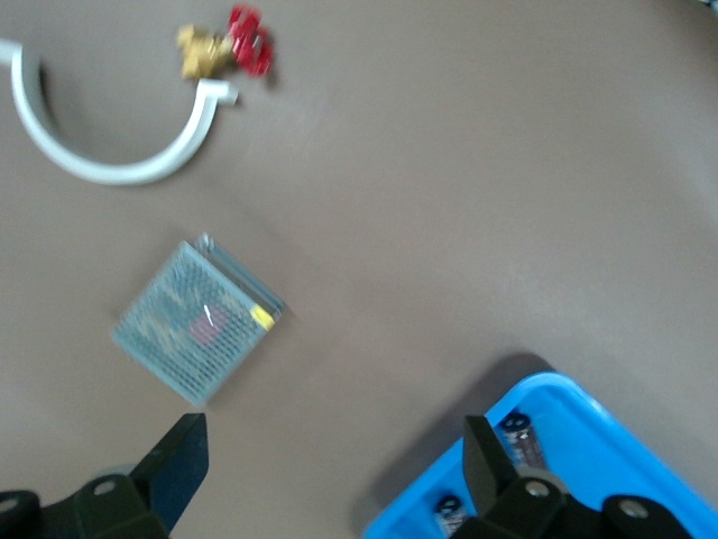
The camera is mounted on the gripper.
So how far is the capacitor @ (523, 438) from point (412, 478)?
0.119 m
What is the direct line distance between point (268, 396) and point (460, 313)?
0.201 m
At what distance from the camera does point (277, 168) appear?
0.386 m
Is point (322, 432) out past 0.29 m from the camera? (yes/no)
Yes
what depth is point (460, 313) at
0.406 m
